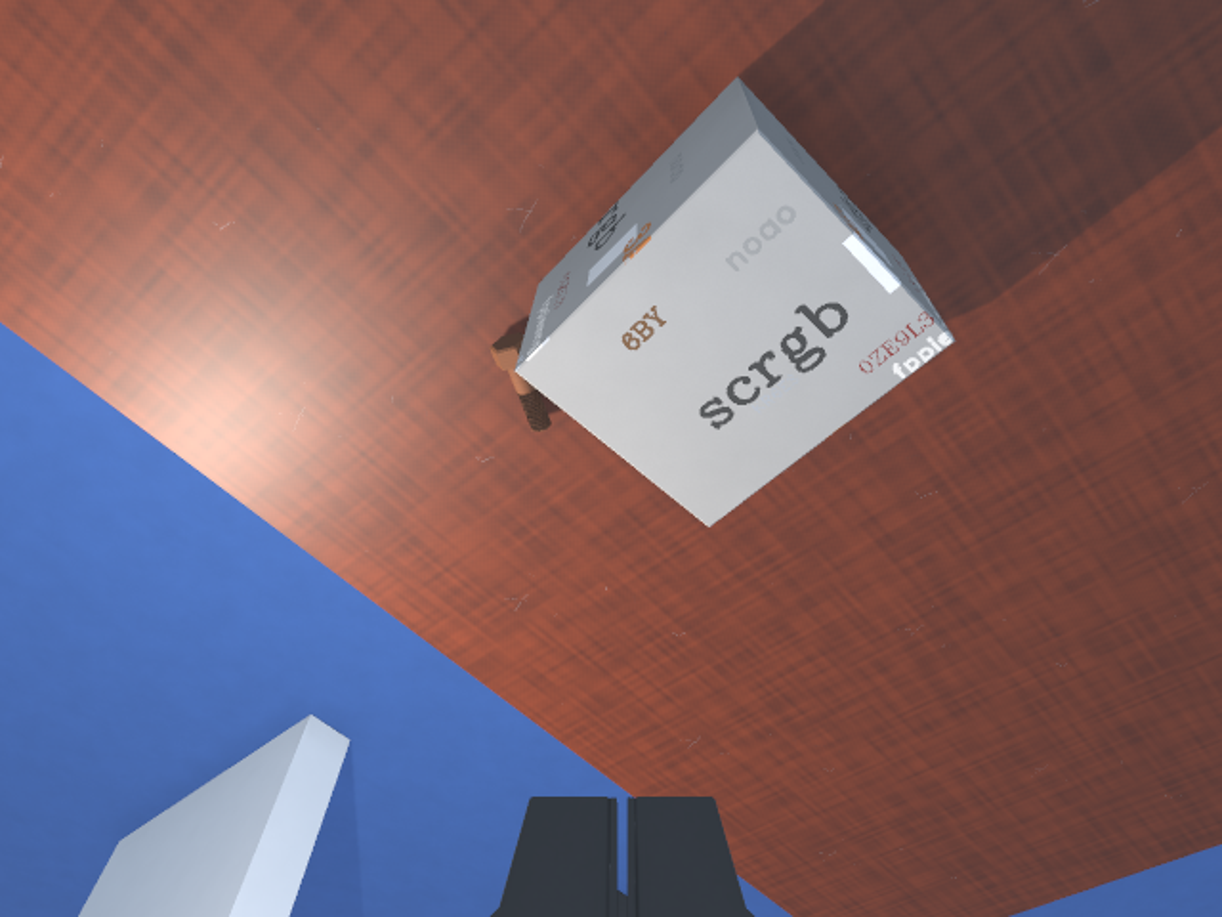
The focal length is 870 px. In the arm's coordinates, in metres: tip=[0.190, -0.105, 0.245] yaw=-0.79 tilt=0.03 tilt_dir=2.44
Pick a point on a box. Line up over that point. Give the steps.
Box: pixel (726, 312)
Going straight down, the gripper lands at: (644, 152)
Gap right in the picture ≈ 0.028 m
Gap up in the picture ≈ -0.031 m
Picture right, in the arm's axes = (cos(yaw), sin(yaw)) = (cos(-0.79), sin(-0.79)) = (0.704, -0.710)
Picture up, in the arm's axes = (-sin(yaw), cos(yaw)) = (0.710, 0.704)
Move = gap right * picture right + gap up * picture up = 0.028 * (0.704, -0.710) + (-0.031) * (0.710, 0.704) = (-0.002, -0.042) m
Target = tip + move = (0.190, -0.105) + (-0.002, -0.042) = (0.188, -0.147) m
Length of the move = sqrt((-0.002)^2 + (-0.042)^2) = 0.042 m
Lined up before moving (within 0.02 m)? 0.042 >= 0.02, so no
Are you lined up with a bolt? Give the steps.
Bolt: pixel (526, 392)
Going straight down, the gripper lands at: (644, 152)
Gap right in the picture ≈ -0.051 m
Gap up in the picture ≈ -0.101 m
Picture right, in the arm's axes = (cos(yaw), sin(yaw)) = (cos(-0.79), sin(-0.79)) = (0.704, -0.710)
Picture up, in the arm's axes = (-sin(yaw), cos(yaw)) = (0.710, 0.704)
Move = gap right * picture right + gap up * picture up = -0.051 * (0.704, -0.710) + (-0.101) * (0.710, 0.704) = (-0.108, -0.035) m
Target = tip + move = (0.190, -0.105) + (-0.108, -0.035) = (0.082, -0.140) m
Length of the move = sqrt((-0.108)^2 + (-0.035)^2) = 0.114 m
Lined up (within 0.02 m)? 0.114 >= 0.02, so no
